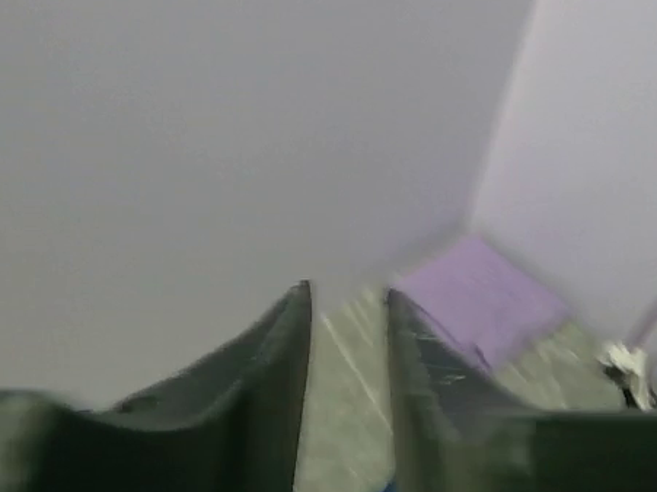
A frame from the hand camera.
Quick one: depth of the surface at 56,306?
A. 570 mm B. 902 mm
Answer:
A. 570 mm
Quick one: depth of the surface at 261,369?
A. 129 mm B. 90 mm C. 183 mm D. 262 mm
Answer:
B. 90 mm
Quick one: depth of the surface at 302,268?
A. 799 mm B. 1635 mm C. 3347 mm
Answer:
A. 799 mm
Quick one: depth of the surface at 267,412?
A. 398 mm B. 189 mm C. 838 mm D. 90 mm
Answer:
D. 90 mm
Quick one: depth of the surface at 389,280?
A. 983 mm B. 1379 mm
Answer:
A. 983 mm
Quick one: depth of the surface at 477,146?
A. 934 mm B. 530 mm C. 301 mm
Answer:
A. 934 mm
